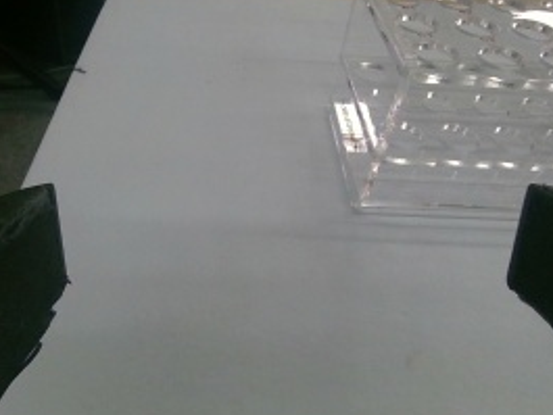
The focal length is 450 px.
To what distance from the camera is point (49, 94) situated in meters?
1.273

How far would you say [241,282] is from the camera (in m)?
0.174

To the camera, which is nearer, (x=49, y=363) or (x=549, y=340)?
(x=49, y=363)

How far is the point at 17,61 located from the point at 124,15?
3.650ft

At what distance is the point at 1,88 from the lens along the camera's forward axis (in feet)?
4.275

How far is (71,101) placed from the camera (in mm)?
236

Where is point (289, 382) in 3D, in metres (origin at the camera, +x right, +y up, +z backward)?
(0.004, -0.057, -0.150)

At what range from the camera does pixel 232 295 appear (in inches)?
6.68

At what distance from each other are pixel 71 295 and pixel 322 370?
92 mm

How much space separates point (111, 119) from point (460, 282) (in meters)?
0.180

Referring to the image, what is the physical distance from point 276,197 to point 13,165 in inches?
44.83

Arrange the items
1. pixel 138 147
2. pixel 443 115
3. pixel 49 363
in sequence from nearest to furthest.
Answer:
pixel 49 363, pixel 443 115, pixel 138 147

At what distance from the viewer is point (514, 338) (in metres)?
0.173

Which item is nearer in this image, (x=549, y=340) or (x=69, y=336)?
(x=69, y=336)

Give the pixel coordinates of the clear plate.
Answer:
(516, 99)

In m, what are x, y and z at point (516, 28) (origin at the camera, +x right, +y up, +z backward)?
(0.097, 0.073, -0.190)

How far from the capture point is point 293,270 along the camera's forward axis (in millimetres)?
180

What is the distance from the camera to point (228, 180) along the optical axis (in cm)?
21.0
